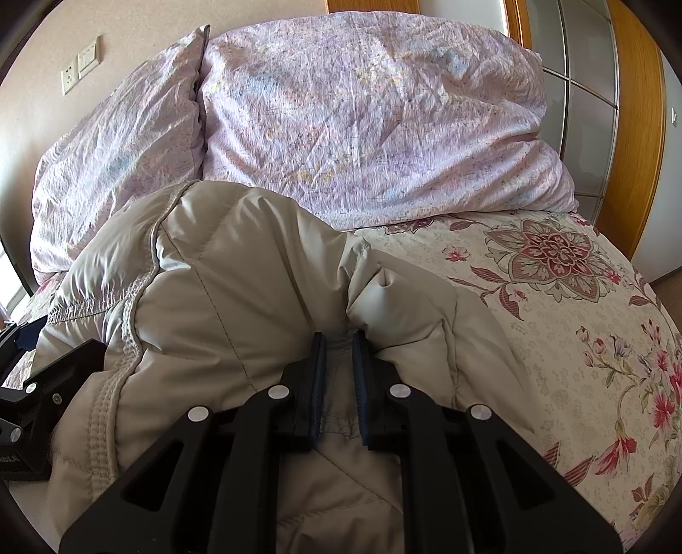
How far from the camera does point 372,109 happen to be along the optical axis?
0.24 m

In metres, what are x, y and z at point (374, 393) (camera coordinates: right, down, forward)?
(0.010, 0.035, 0.074)

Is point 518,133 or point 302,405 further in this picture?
point 518,133

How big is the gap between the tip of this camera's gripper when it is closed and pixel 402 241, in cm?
17.3

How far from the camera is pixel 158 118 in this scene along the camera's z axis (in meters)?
0.26

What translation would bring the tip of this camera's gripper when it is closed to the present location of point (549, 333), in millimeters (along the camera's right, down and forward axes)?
(155, 6, 20)

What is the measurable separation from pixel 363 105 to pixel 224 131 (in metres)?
0.18

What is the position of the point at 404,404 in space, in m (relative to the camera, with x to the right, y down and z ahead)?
(0.018, 0.036, 0.066)

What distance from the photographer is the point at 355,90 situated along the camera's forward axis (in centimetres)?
24.0

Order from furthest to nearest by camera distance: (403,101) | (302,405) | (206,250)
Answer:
(403,101) > (206,250) > (302,405)

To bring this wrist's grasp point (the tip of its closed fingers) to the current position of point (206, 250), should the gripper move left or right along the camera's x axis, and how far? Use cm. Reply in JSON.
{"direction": "left", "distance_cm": 5.6}

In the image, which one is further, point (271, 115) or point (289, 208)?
point (271, 115)

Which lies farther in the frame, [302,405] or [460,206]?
[460,206]

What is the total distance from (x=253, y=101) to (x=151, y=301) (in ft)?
0.92

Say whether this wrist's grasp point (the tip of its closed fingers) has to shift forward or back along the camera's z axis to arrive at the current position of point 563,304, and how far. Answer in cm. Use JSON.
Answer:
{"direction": "forward", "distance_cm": 3.6}

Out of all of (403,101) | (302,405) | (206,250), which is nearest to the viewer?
(302,405)

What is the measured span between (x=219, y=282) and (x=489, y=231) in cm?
27.6

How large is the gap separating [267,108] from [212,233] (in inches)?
9.39

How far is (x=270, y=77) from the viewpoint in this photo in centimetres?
24.5

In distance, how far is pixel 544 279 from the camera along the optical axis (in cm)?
19.3

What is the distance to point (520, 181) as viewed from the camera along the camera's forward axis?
25.9cm

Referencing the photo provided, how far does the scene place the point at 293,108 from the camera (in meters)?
0.25

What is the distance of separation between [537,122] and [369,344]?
16.23 inches

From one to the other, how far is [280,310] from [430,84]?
294 mm

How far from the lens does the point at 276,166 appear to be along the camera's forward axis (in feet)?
0.94

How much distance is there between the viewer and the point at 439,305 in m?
0.11

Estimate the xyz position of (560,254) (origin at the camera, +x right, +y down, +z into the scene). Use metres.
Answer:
(0.245, -0.024, 0.219)
